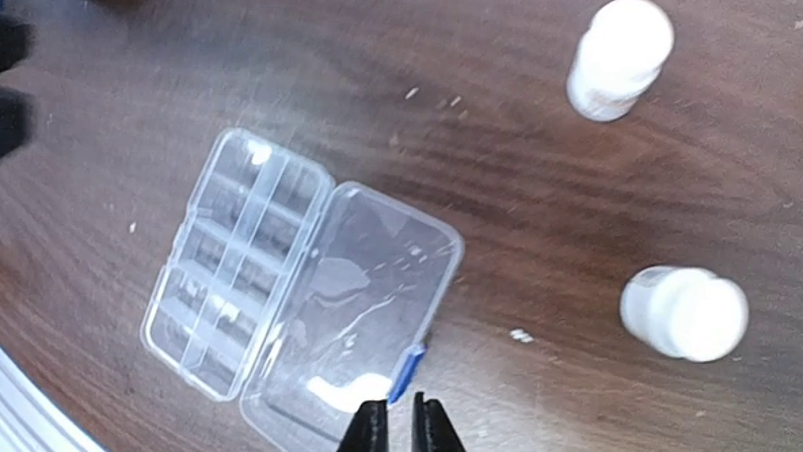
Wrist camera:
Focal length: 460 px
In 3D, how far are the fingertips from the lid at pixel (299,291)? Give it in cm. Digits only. 13.3
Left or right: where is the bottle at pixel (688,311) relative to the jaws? right
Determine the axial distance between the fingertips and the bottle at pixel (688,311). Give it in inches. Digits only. 1.4
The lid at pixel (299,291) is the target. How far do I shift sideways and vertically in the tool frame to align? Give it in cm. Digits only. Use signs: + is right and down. [-4.7, 5.3]
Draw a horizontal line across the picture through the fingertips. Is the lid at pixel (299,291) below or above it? above
